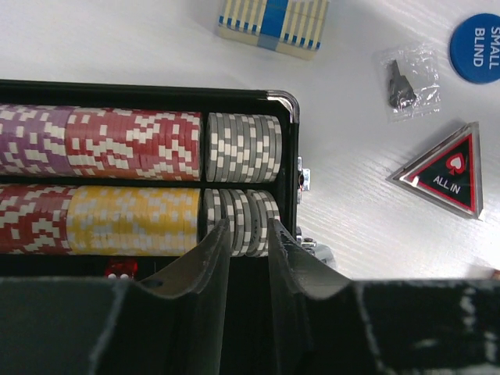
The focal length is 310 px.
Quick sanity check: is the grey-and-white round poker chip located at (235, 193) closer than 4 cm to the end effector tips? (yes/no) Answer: yes
